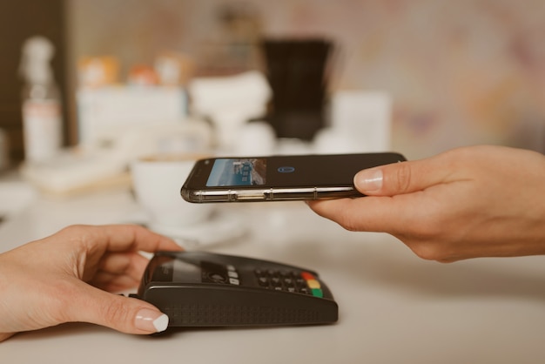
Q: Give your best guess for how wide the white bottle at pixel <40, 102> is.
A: The real width of the white bottle at pixel <40, 102> is roughly 5.4 cm.
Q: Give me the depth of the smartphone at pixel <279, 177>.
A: The smartphone at pixel <279, 177> sits 59.5 cm from the camera.
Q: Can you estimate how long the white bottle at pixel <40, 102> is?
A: The real-world length of the white bottle at pixel <40, 102> comes to approximately 18.4 cm.
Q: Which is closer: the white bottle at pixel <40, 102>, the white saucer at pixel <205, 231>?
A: Between the white bottle at pixel <40, 102> and the white saucer at pixel <205, 231>, the one closer to the camera is the white saucer.
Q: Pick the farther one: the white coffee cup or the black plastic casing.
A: Between the black plastic casing and the white coffee cup, the one that lies farther from the camera is the white coffee cup.
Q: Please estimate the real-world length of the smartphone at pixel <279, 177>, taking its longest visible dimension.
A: Measured along its longest side, the smartphone at pixel <279, 177> is about 16.1 cm.
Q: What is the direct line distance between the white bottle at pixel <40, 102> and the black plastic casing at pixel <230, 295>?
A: Measured in 3D, the distance from the white bottle at pixel <40, 102> to the black plastic casing at pixel <230, 295> is 72.9 cm.
